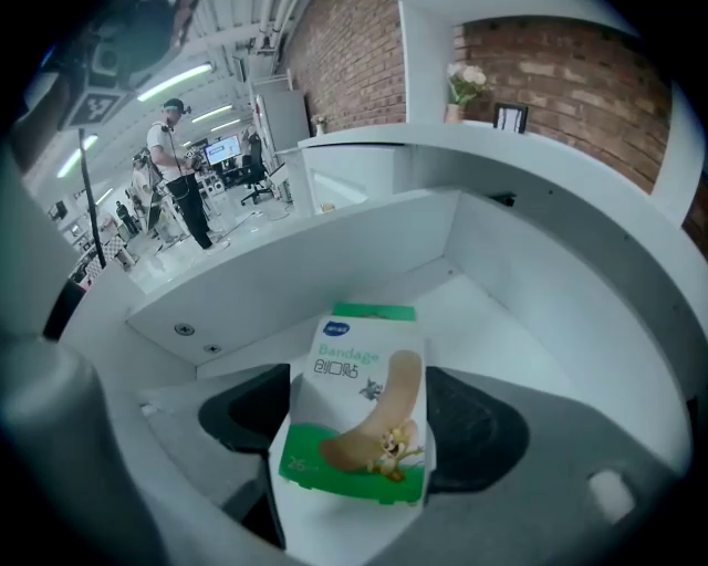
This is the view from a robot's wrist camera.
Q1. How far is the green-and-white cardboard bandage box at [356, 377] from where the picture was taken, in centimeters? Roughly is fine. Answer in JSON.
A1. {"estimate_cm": 8}

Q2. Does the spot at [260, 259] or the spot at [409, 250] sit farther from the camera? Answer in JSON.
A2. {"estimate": "spot at [409, 250]"}

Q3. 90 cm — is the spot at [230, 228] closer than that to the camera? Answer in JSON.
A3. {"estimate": false}

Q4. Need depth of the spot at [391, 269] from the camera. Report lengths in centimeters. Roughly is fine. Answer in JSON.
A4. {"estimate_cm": 15}

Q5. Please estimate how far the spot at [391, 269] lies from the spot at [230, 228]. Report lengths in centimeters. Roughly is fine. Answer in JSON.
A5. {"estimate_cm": 254}

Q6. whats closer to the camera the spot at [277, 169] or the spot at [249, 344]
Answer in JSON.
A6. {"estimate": "spot at [249, 344]"}

